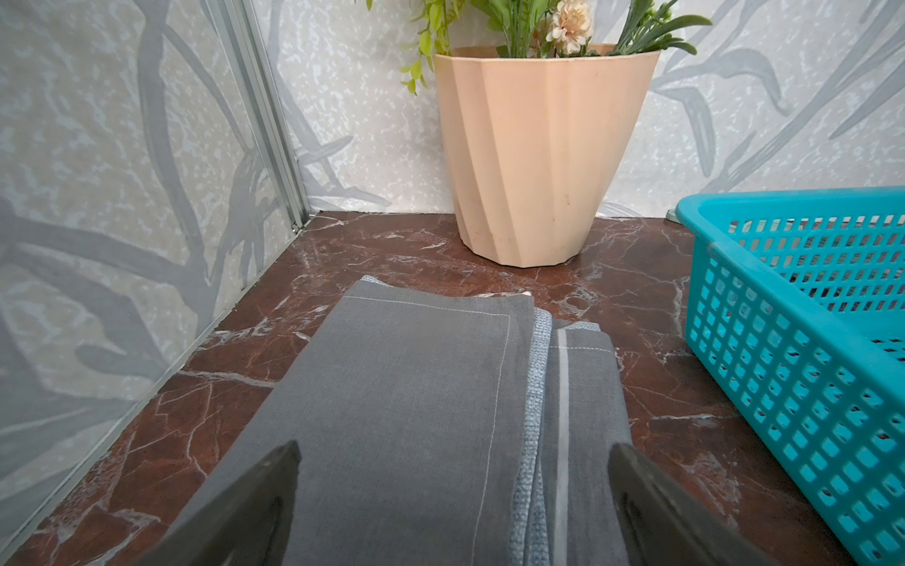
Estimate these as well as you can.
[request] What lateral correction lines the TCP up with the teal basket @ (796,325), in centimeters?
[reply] Right by 15.5 cm.
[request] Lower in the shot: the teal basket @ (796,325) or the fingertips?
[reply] The fingertips.
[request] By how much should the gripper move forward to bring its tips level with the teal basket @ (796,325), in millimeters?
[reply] 55 mm.
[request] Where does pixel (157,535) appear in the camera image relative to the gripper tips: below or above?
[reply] Below.
